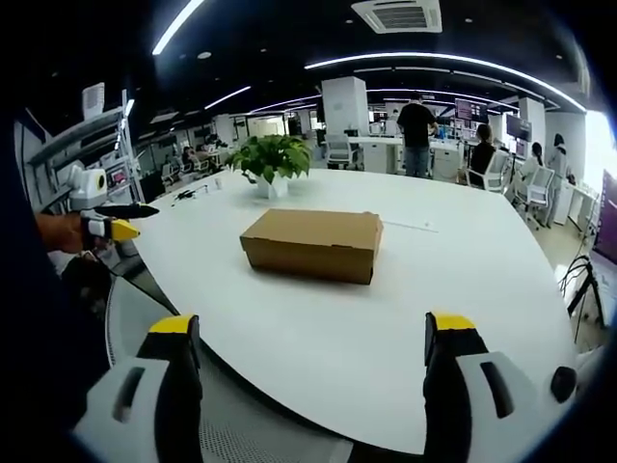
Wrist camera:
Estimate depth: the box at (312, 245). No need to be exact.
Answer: 40 centimeters
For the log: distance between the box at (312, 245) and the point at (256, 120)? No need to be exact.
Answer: 651 centimeters
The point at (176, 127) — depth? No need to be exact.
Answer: 504 centimeters
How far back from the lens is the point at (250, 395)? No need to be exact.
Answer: 21 centimeters
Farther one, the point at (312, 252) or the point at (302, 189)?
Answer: the point at (302, 189)
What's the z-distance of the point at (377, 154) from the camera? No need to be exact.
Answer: 304 centimeters
